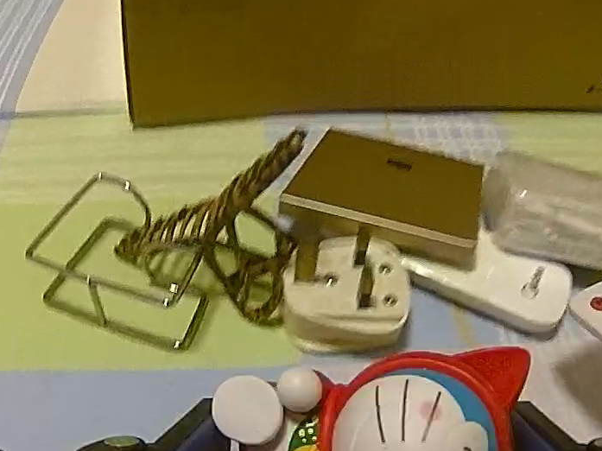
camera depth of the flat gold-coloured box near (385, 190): 30 cm
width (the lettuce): not in view
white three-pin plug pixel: (345, 294)
